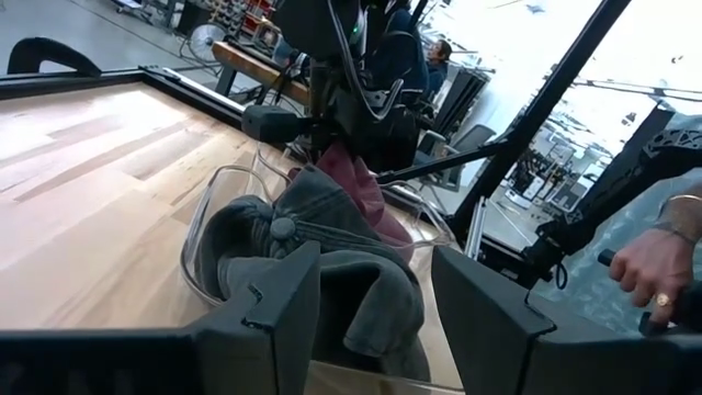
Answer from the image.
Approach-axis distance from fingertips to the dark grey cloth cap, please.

approximately 14.8 cm

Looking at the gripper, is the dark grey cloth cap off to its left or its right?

left

